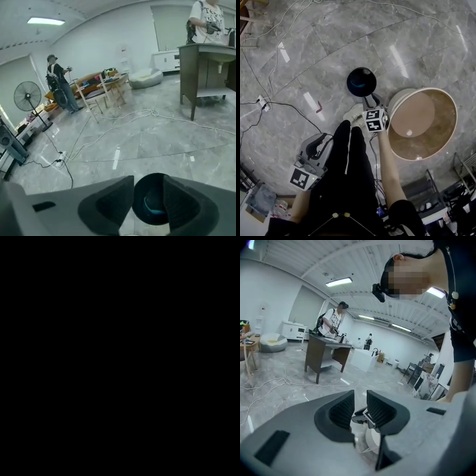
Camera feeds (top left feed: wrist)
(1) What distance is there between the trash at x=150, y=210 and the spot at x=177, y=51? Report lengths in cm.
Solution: 352.1 cm.
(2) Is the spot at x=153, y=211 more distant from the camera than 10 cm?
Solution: Yes.
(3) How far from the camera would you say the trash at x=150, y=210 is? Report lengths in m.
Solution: 0.343 m.
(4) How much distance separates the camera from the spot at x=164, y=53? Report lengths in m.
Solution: 2.395 m.
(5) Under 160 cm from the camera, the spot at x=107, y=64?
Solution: No.
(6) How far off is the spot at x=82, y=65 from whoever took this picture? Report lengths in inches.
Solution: 140.0 in.
